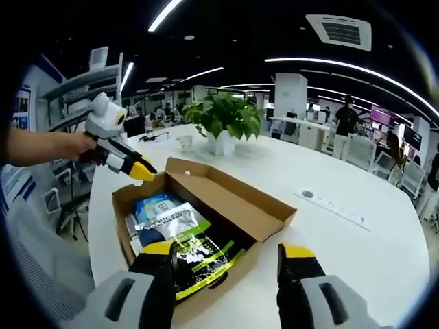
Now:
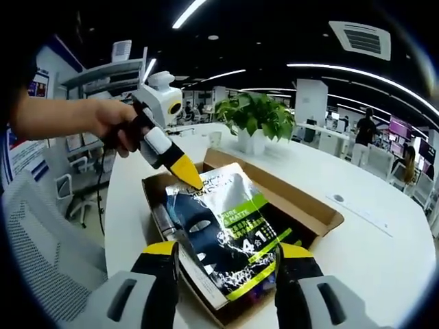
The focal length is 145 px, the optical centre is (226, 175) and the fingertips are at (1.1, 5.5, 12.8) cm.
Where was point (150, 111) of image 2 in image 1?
[102, 140]
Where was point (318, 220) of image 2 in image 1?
[279, 220]
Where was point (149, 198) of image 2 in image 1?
[119, 209]
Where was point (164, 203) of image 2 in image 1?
[133, 213]
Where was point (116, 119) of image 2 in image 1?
[81, 148]
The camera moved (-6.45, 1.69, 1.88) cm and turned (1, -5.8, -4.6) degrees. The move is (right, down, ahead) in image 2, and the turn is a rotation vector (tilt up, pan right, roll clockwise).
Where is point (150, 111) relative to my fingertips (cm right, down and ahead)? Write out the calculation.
In image 1: (102, 140)
Lens distortion: too large to triangulate
Estimated depth ≈ 15.9 cm
Right of the camera ≈ -9.9 cm
Down from the camera ≈ -8.5 cm
From the fingertips = (right, down, depth) − fingertips = (-9.9, -8.5, 15.9) − (1.1, 5.5, 12.8) = (-11.0, -14.0, 3.1) cm
Between the fingers? no
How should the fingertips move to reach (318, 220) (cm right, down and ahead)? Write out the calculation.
In image 1: (279, 220)
Lens distortion: too large to triangulate
Estimated depth ≈ 26.6 cm
Right of the camera ≈ 20.7 cm
Down from the camera ≈ 10.0 cm
From the fingertips = (right, down, depth) − fingertips = (20.7, 10.0, 26.6) − (1.1, 5.5, 12.8) = (19.6, 4.5, 13.8) cm
Between the fingers? no
